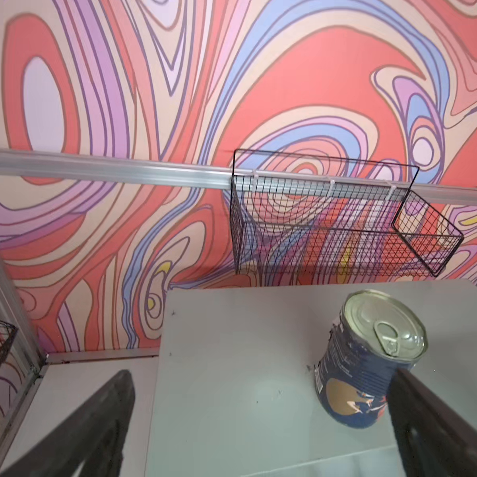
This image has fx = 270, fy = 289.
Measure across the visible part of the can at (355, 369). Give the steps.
Physical size ≈ 12.7 cm
Edges: (327, 411), (401, 302)
Size in pixels = √((401 − 327)² + (411 − 302)²) = 132 px
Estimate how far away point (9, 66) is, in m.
0.375
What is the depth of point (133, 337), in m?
0.687
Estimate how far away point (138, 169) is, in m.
0.442
